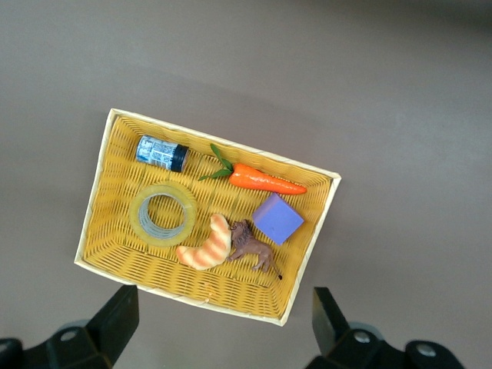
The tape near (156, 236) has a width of eleven centimetres.
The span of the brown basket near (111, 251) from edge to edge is thirty-eight centimetres.
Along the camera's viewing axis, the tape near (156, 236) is fifty-two centimetres out.
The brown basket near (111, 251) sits fifty-five centimetres from the camera.
